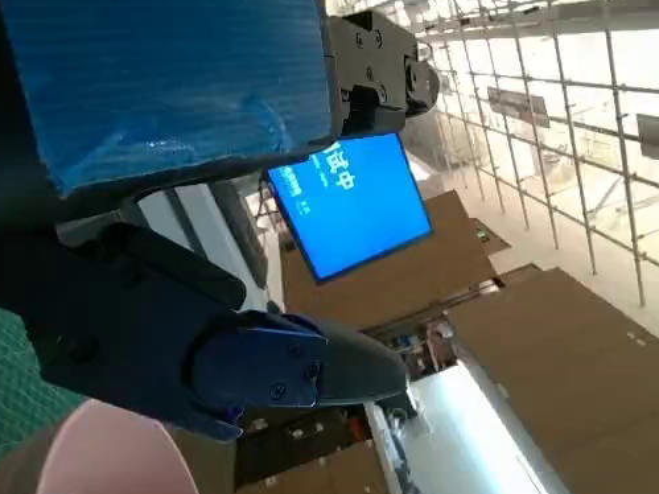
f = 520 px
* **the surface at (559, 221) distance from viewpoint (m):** 4.34
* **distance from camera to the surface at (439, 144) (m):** 5.75
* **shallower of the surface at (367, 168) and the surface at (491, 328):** surface at (367, 168)
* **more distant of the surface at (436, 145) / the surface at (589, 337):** surface at (436, 145)
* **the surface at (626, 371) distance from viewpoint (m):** 2.40
